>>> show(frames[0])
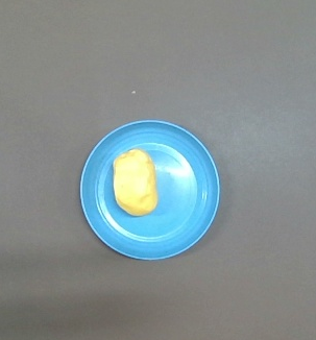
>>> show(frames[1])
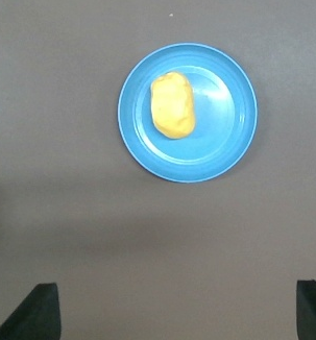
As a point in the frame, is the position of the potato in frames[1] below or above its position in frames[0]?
above
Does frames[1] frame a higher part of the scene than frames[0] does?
no
